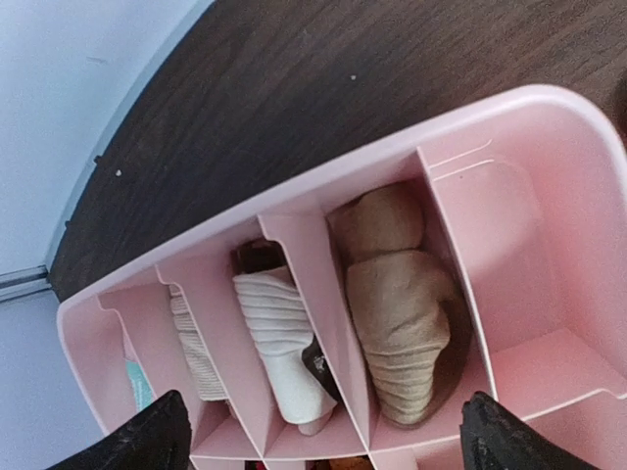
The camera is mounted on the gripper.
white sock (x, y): <279, 343>
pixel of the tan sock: <397, 323>
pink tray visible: yes
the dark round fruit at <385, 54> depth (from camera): not found
